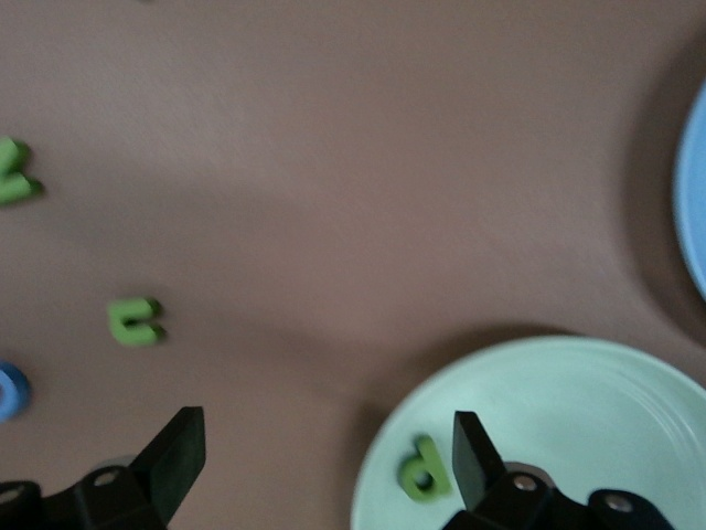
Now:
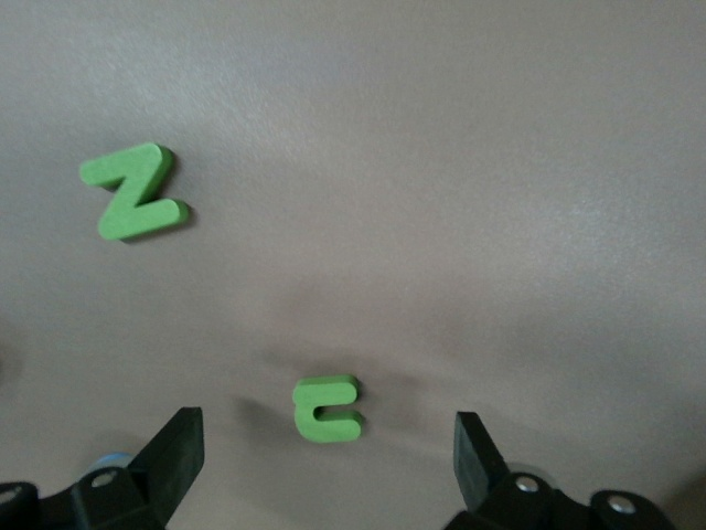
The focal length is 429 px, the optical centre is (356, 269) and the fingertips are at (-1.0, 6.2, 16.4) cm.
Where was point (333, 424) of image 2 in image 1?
[138, 332]
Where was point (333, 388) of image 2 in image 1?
[135, 306]
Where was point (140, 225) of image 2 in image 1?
[1, 197]
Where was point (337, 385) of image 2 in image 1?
[137, 304]
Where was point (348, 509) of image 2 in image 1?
[154, 398]
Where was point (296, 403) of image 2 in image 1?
[109, 317]
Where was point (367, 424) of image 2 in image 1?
[164, 334]
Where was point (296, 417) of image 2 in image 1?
[110, 328]
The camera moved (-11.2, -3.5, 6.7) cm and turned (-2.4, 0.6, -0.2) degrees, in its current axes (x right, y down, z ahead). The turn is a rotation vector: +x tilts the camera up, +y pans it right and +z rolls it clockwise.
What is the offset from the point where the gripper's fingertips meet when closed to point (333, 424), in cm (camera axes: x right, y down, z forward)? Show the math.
Match in image 1: (138, 332)
Lens distortion: small
Without the rotation = (138, 332) rotated by (2.4, -0.6, 0.2) degrees = (133, 313)
Shift in x = 133 - 333 = -200 px
Pixels from centre = 133 - 356 = -223 px
Depth = (focal length · move right - pixels from centre · move ahead) / shift = (429 · (-11.2) - (-223) · 6.7) / (-200) = (-4804.8 - (-1494.1)) / (-200) = -3310.7 / (-200) = 16.6 cm
Right of the camera = (x - centre x) · depth / focal length = (333 - 356) · 16.6 / 429 = -0.9 cm
Down from the camera = (y - centre y) · depth / focal length = (424 - 269) · 16.6 / 429 = 6.0 cm
Offset = (right, down, depth) - fingertips = (-0.9, 6.0, 16.6) - (-1.0, 6.2, 16.4) = (0.1, -0.2, 0.2) cm
Would the fingertips close on that exact spot? yes
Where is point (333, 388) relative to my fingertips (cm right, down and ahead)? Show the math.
Match in image 1: (135, 306)
Lens distortion: small
Without the rotation = (135, 306) rotated by (2.4, -0.6, 0.2) degrees = (130, 287)
Shift in x = 130 - 333 = -203 px
Pixels from centre = 130 - 356 = -226 px
Depth = (focal length · move right - pixels from centre · move ahead) / shift = (429 · (-11.2) - (-226) · 6.7) / (-203) = (-4804.8 - (-1514.2)) / (-203) = -3290.6 / (-203) = 16.2 cm
Right of the camera = (x - centre x) · depth / focal length = (333 - 356) · 16.2 / 429 = -0.9 cm
Down from the camera = (y - centre y) · depth / focal length = (388 - 269) · 16.2 / 429 = 4.5 cm
Offset = (right, down, depth) - fingertips = (-0.9, 4.5, 16.2) - (-1.0, 6.2, 16.4) = (0.1, -1.7, -0.2) cm
Would the fingertips close on that exact spot? maybe
